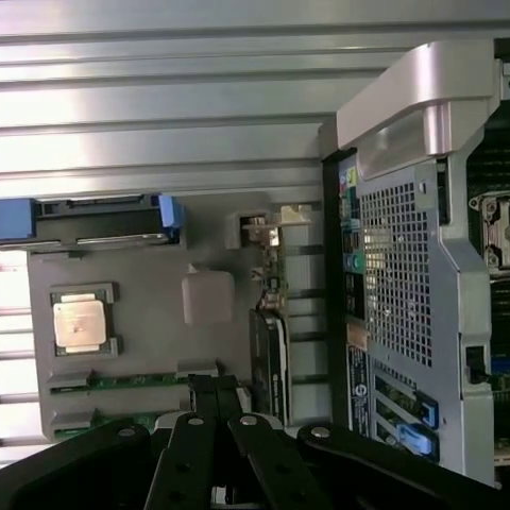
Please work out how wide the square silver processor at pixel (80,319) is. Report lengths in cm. around 4.3 centimeters
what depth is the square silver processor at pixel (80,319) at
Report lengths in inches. around 14.0 inches
